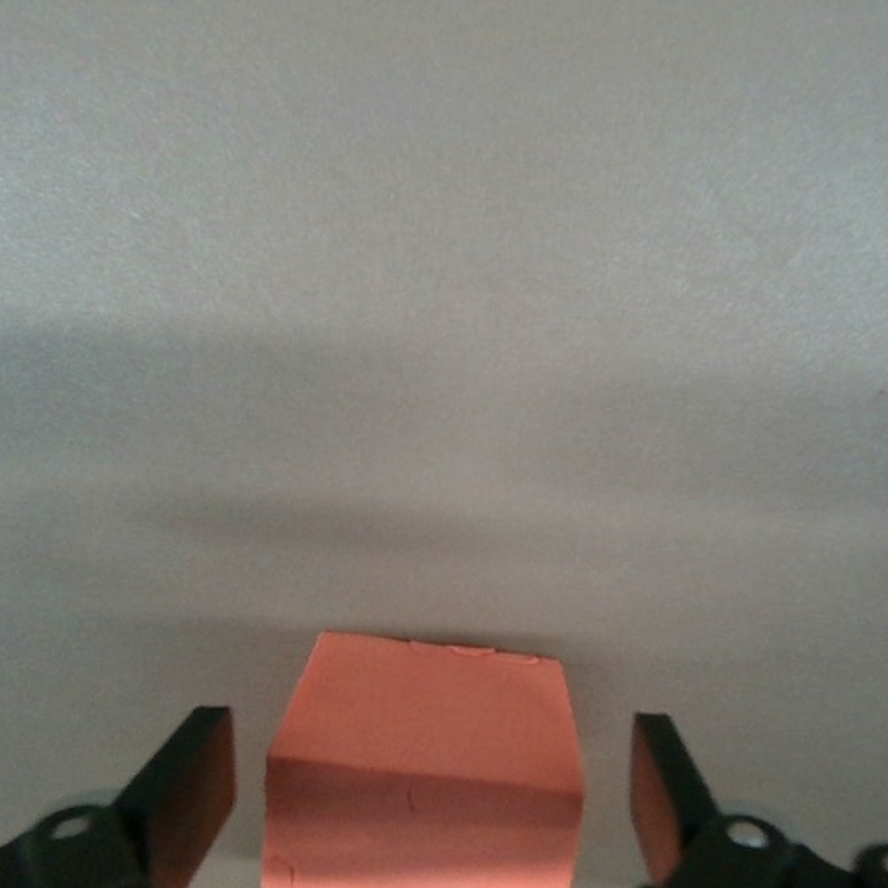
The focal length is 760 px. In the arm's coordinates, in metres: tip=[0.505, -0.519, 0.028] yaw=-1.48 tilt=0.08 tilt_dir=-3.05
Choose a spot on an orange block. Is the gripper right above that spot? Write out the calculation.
Orange block: at (426, 773)
Where the gripper would land: (432, 762)
Error right in the image: about 0.000 m
Error up in the image: about 0.010 m
Image right, in the arm's axes = (cos(yaw), sin(yaw)) = (cos(-1.48), sin(-1.48)) = (0.091, -0.996)
Image up, in the arm's axes = (-sin(yaw), cos(yaw)) = (0.996, 0.091)
Move = error right * image right + error up * image up = 0.000 * (0.091, -0.996) + 0.010 * (0.996, 0.091) = (0.010, 0.001) m
Target = tip + move = (0.505, -0.519) + (0.010, 0.001) = (0.515, -0.518) m
Distance to move = sqrt(0.010^2 + 0.001^2) = 0.010 m
Lined up (within 0.02 m)? 0.010 < 0.02, so yes
